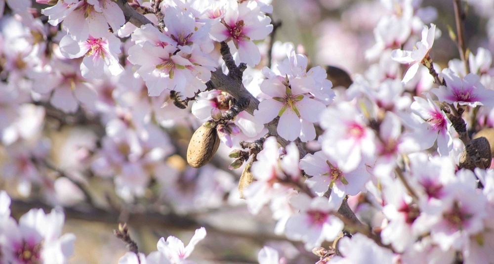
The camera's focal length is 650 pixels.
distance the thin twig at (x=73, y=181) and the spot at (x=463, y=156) Approximately 0.370 meters.
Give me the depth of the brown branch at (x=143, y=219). Approximately 0.636 meters.
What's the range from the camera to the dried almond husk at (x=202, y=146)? Approximately 0.382 meters.
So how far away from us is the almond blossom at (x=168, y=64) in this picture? Approximately 0.371 meters.
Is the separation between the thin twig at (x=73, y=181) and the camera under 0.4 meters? No.
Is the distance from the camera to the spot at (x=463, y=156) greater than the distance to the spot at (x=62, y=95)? No.
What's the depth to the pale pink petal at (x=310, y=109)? Approximately 0.374 meters.
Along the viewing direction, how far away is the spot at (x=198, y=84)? Approximately 0.376 meters.
